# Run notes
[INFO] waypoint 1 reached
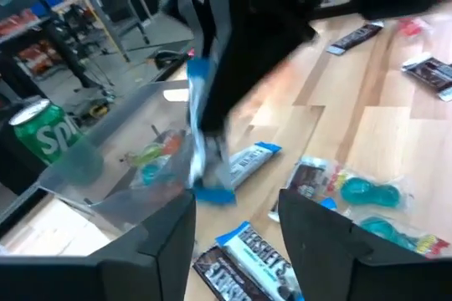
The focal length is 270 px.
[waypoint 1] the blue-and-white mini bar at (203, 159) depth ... 6.4 inches.
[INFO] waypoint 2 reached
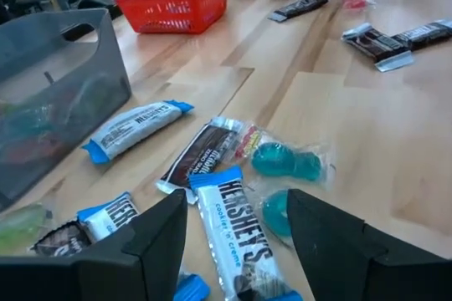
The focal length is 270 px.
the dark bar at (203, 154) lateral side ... Left.
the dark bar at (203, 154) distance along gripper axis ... 3.1 inches.
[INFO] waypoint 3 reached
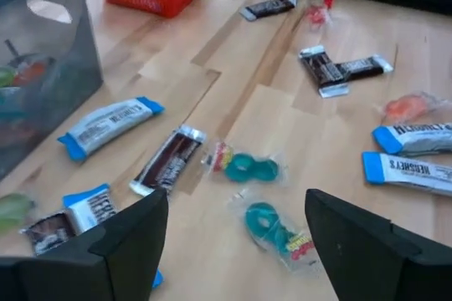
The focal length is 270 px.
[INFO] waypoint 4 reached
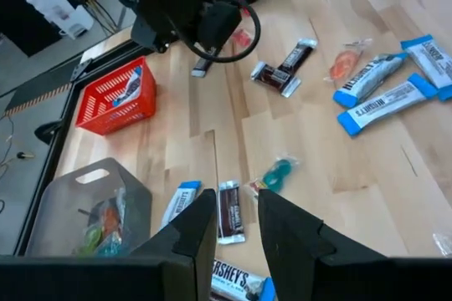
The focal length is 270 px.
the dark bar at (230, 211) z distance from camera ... 12.6 inches.
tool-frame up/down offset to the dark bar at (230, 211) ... Down 4.7 inches.
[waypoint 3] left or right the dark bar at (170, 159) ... Left.
